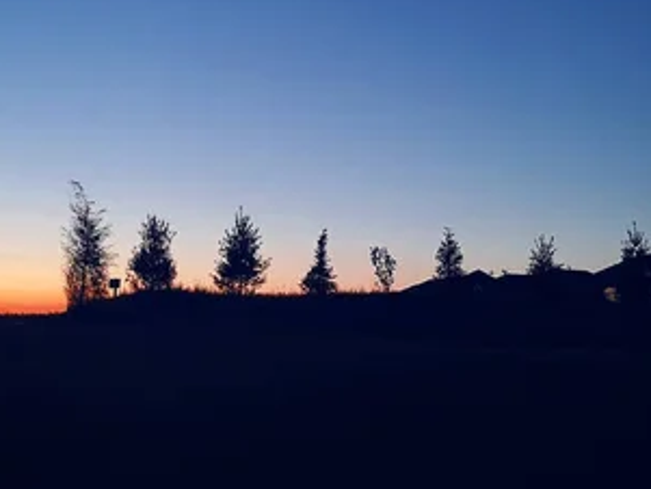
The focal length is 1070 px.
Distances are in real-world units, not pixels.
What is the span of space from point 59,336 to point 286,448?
13831 millimetres

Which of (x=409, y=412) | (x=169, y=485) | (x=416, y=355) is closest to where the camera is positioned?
(x=169, y=485)

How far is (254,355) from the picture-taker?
25027 millimetres

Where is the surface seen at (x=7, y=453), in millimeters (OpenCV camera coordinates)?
(-5076, 3319, 17527)

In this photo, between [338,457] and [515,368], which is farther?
[515,368]

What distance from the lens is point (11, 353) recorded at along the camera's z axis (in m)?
25.8

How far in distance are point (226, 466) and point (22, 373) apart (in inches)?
322

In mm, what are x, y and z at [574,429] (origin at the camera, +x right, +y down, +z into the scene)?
(4058, 3005, 17691)

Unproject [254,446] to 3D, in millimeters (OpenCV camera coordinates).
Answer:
(-1127, 3192, 17308)

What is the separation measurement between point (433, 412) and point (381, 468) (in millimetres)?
2801

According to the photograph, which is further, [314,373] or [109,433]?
[314,373]

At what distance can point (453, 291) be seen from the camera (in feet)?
174

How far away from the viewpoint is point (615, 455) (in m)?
16.5

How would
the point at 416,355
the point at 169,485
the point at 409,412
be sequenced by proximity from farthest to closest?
the point at 416,355 → the point at 409,412 → the point at 169,485

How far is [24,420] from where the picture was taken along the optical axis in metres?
19.1

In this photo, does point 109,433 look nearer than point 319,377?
Yes

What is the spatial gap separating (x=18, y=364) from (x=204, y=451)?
8.60 metres

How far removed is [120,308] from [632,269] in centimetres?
3286

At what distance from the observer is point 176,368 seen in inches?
922

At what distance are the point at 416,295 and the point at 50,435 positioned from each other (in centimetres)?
2435

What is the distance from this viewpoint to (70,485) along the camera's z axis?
16085 mm

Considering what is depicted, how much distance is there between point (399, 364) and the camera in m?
22.7

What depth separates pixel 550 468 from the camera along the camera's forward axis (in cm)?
1607
